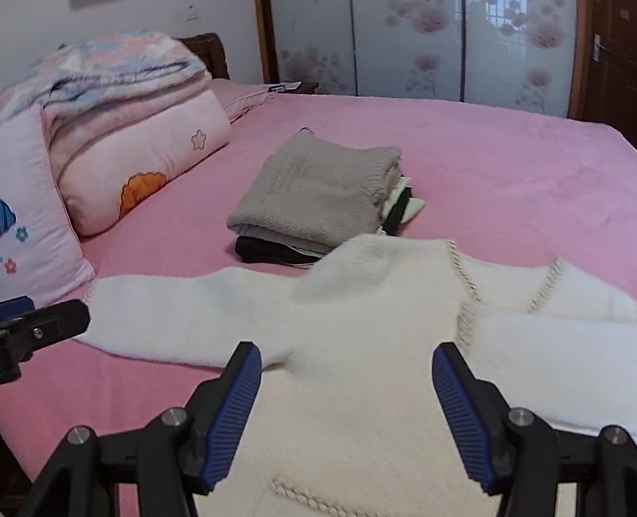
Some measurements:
- Give me the direct distance from point <339, 383> to point <581, 306>.
Options: 63.5 inches | 29.8 inches | 14.0 inches
- 14.0 inches
- Quick one: depth of point <386, 112>?
Options: 28.6 inches | 49.3 inches
- 49.3 inches
- So how far away from us is point <339, 383> in this picture?
Options: 14.2 inches | 8.1 inches
- 14.2 inches
- From the camera, how far is point <180, 286>?
Options: 34.1 inches | 7.3 inches | 20.4 inches | 12.2 inches
- 20.4 inches
- Camera-to-point <581, 306> range?
Options: 15.2 inches | 8.1 inches
- 15.2 inches
- Estimate how far from the lens point <218, 307> is.
Options: 18.6 inches | 37.4 inches
- 18.6 inches
